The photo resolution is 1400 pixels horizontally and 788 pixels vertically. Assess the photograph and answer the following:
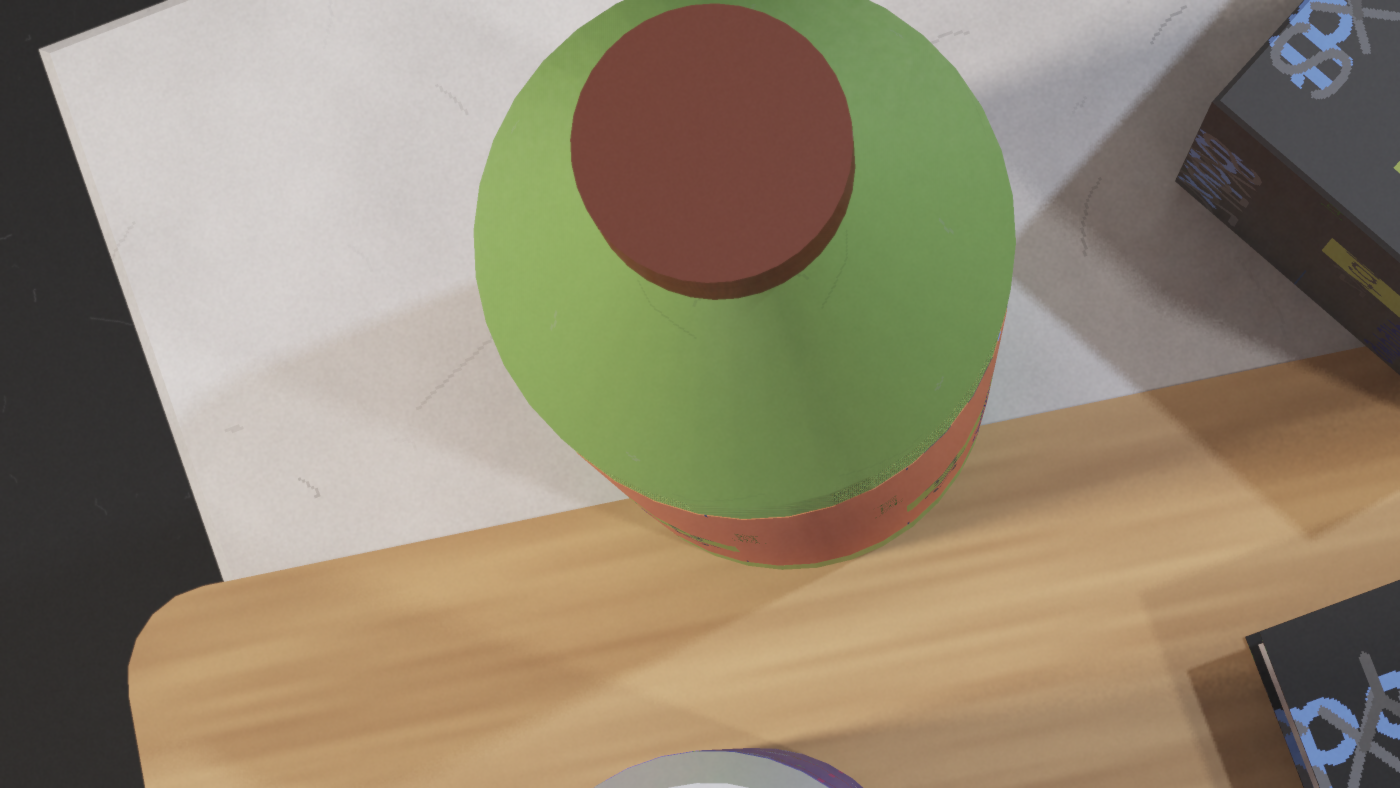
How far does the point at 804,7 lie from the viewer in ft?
1.269

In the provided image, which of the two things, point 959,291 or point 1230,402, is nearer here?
point 959,291

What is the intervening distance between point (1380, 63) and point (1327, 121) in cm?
1.2

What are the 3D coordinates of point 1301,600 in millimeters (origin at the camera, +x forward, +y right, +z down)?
(531, 101, 35)

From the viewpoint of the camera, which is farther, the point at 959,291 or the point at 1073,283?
the point at 1073,283

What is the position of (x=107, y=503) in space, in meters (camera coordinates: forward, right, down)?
(1.390, -0.260, 0.048)

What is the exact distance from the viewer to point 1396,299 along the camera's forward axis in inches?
19.24

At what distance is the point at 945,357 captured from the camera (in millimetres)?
386

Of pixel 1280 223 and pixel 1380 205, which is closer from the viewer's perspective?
pixel 1380 205

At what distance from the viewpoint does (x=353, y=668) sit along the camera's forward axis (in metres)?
0.540

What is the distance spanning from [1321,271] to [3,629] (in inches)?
38.26

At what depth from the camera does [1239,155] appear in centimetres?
48.7

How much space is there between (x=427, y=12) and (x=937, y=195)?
196 millimetres

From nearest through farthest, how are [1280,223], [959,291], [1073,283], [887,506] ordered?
[959,291] → [887,506] → [1280,223] → [1073,283]

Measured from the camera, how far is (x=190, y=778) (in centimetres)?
54.0

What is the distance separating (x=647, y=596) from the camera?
0.538m

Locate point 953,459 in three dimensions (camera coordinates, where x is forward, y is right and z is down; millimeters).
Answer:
(480, 38, 10)

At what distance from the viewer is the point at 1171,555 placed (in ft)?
1.749

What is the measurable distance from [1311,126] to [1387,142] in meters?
0.011

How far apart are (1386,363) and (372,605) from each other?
0.177m

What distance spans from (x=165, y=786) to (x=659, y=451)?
187mm

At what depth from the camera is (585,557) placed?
540 mm

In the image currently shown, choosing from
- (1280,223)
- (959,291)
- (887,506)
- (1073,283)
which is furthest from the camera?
(1073,283)
